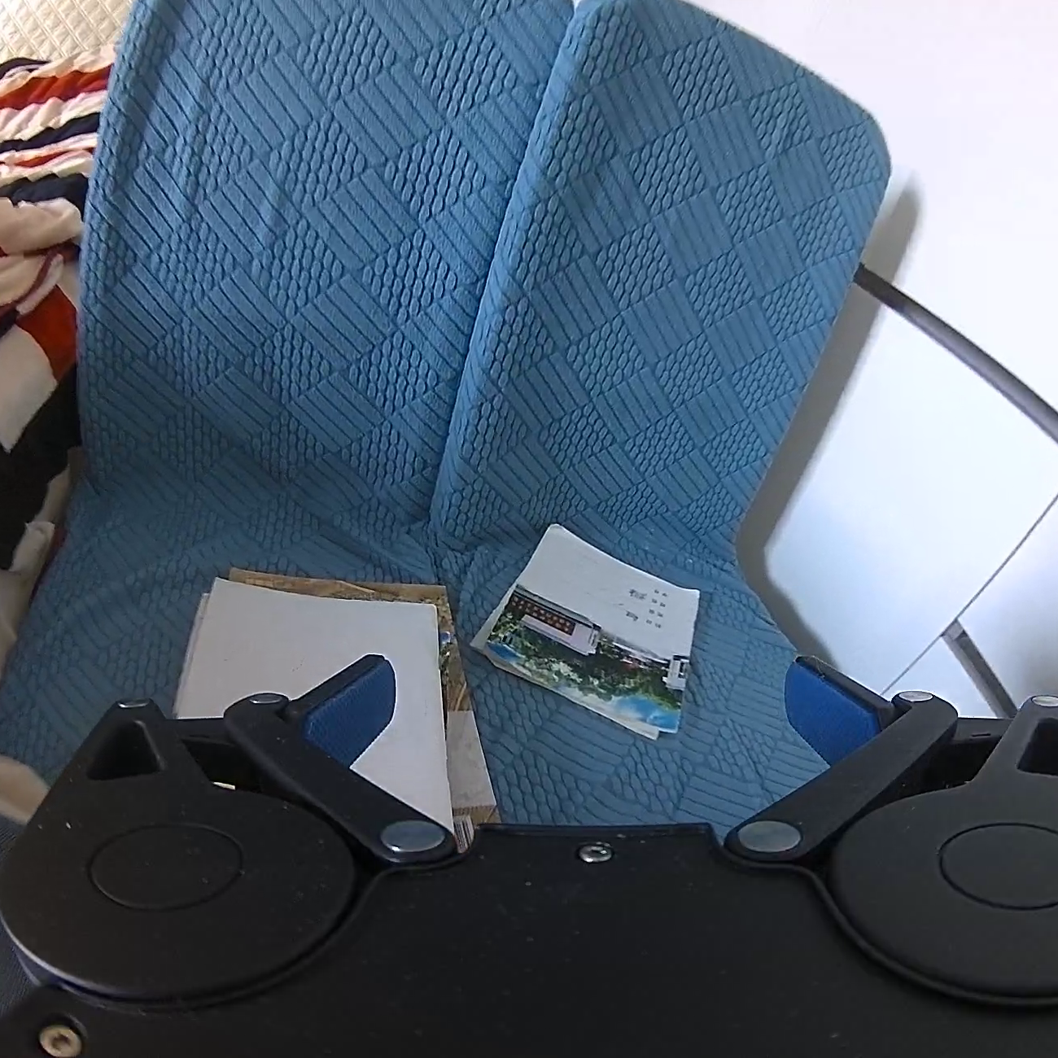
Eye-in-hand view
Input: Suppose the white booklet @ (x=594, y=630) gets carried past the blue quilted throw to its far side. Would it go left or right across the image?
Output: left
Input: In which direction, rightward or leftward from the camera, would a sideways sweep of the blue quilted throw bring it into contact with the white booklet?
Output: rightward
